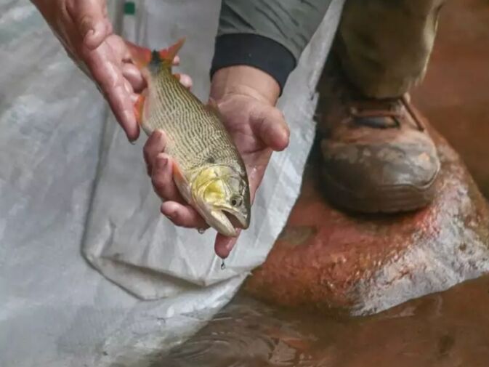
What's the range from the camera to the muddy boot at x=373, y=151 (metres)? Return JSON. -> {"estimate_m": 1.386}
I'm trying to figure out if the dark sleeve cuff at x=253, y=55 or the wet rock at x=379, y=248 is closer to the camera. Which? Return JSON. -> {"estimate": "dark sleeve cuff"}
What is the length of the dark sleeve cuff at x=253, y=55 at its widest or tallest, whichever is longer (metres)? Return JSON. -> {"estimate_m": 0.080}
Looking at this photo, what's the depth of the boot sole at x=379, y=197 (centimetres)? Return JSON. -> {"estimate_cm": 135.9}
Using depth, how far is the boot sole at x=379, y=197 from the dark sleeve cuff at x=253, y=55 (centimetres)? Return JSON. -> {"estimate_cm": 30.0}
